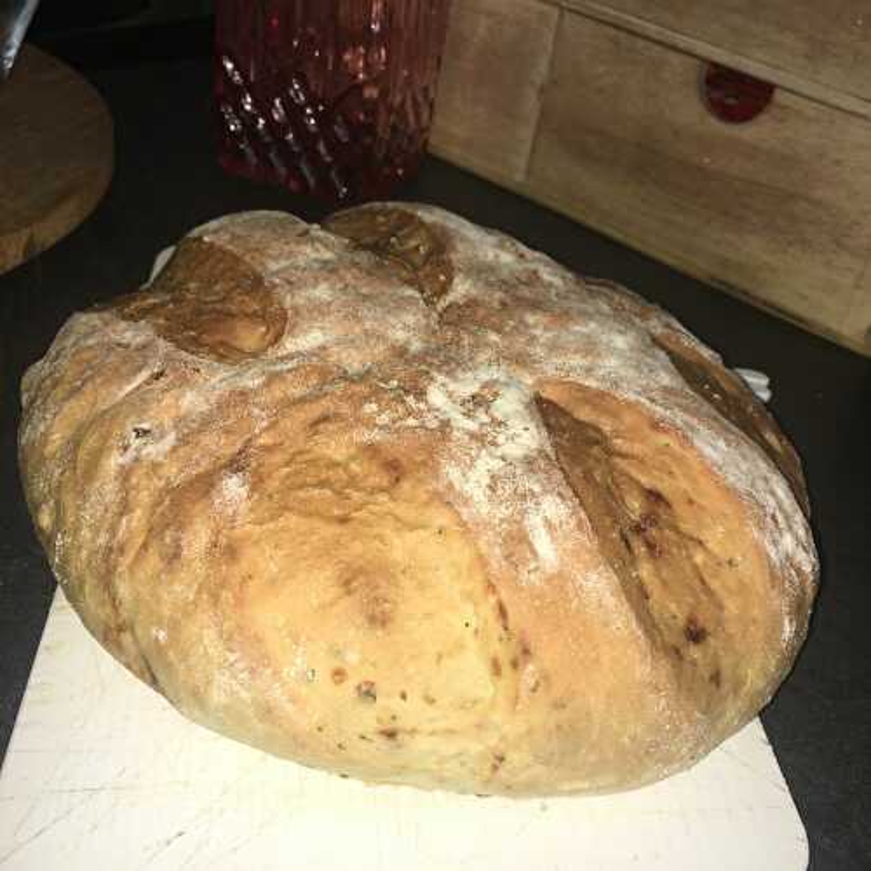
Figure out the length of the round artisan loaf near [417, 504].
(A) 42.8 centimetres (B) 25.0 centimetres
B
Along the viewing direction, how far away is the round artisan loaf near [417, 504]?
(A) 46.5 centimetres (B) 67.8 centimetres
A
